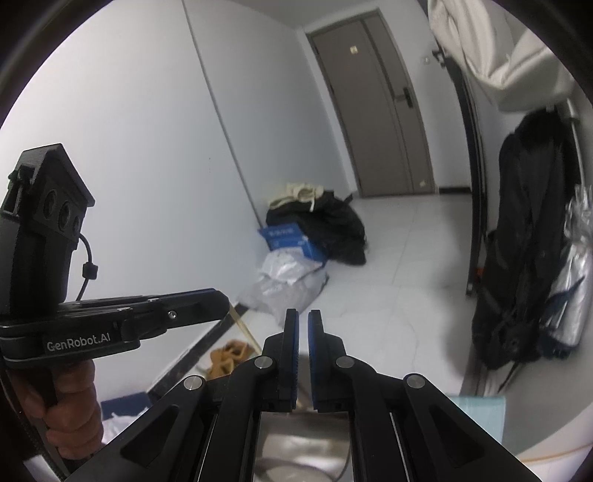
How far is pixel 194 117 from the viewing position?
36.87 inches

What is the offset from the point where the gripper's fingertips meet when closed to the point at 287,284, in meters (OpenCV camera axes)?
(-0.079, 0.105, 1.026)

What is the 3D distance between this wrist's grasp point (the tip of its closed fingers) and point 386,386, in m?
0.068

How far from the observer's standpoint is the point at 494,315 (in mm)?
263

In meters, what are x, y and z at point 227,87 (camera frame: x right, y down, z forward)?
(-0.460, -1.040, 1.072)

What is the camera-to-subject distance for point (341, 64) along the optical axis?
1666 millimetres

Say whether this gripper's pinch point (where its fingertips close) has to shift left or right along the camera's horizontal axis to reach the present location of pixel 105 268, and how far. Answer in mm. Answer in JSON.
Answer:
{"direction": "left", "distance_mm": 797}

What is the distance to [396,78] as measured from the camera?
1497 mm

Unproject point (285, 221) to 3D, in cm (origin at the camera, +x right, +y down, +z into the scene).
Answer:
(-9.1, -19.2, 124.5)

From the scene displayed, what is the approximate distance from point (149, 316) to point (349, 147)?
97.24 inches

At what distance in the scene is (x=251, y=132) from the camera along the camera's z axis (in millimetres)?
1269

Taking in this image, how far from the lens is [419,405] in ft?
0.176

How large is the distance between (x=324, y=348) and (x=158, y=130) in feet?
3.819

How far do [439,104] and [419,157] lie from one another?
1.943ft

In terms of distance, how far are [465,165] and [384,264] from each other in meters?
1.420

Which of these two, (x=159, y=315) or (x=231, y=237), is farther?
(x=231, y=237)

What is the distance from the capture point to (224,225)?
1.158m

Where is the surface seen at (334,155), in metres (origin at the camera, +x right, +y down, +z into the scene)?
(0.327, -1.021, 2.144)

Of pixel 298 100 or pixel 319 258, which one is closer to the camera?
pixel 319 258

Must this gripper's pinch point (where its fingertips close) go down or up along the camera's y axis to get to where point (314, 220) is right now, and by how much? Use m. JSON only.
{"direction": "up", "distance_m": 0.232}

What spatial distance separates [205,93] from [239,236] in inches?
34.46

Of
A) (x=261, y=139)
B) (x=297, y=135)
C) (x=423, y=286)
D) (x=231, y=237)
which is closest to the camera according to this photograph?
(x=423, y=286)

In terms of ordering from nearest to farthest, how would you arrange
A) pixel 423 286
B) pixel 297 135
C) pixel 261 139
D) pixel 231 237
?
pixel 423 286 < pixel 231 237 < pixel 261 139 < pixel 297 135

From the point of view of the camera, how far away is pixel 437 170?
1828mm

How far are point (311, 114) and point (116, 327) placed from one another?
218.5cm

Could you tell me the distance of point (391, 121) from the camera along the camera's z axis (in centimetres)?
180.6

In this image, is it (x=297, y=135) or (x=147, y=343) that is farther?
(x=297, y=135)
